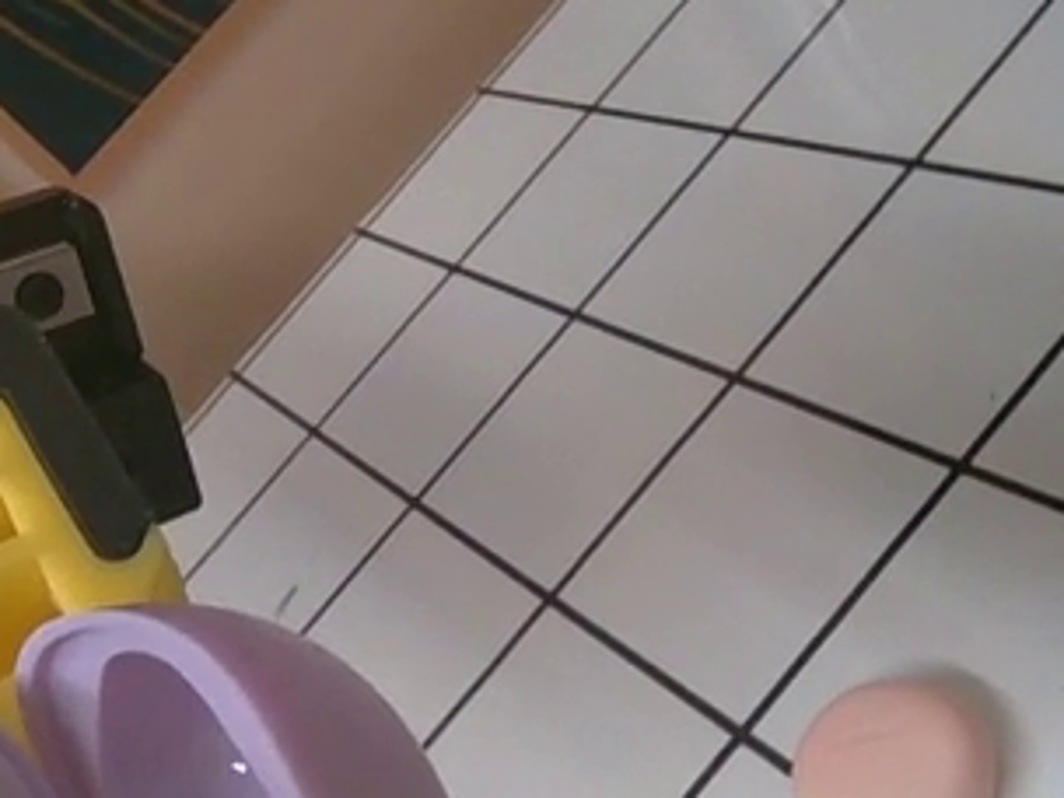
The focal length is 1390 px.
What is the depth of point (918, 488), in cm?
40.2
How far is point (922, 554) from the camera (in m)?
0.388
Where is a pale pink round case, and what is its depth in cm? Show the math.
Pixel: (897, 771)
Opposite edges: (792, 770), (1006, 770)
Apparent size = 1006 - 792 = 214 px
Real size: about 5.0 cm
Depth = focal length * real size / apparent size = 1390 * 5.0 / 214 = 32.5 cm
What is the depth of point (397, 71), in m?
0.780
